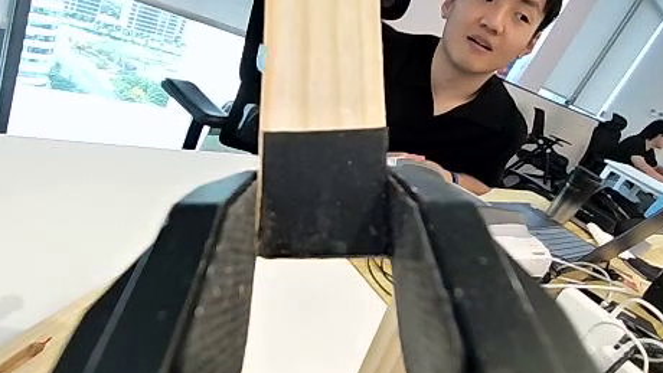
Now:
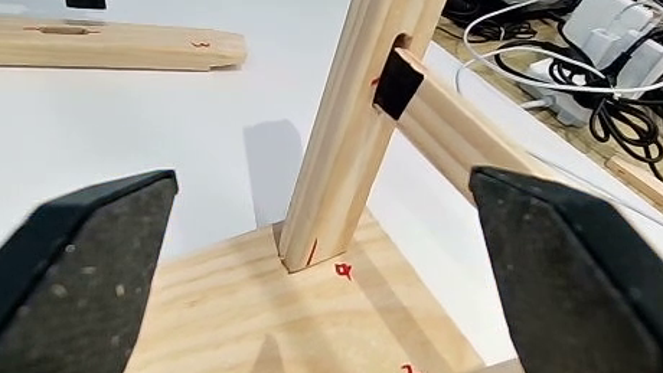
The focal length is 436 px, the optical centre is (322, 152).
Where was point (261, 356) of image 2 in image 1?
out of view
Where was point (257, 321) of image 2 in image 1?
out of view
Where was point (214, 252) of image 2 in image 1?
out of view
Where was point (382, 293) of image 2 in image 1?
out of view
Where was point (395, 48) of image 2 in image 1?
out of view
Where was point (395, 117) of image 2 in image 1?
out of view
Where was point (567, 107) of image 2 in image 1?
out of view
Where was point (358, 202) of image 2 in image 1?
out of view
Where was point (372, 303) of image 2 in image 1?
out of view
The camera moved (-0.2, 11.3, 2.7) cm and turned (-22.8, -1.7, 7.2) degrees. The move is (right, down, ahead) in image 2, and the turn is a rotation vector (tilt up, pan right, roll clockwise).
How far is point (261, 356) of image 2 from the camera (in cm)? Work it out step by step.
In image 1: out of view, so can't triangulate
Depth ≈ 18.4 cm
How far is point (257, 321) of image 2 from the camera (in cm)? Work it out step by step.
In image 1: out of view, so can't triangulate
Depth ≈ 19.4 cm
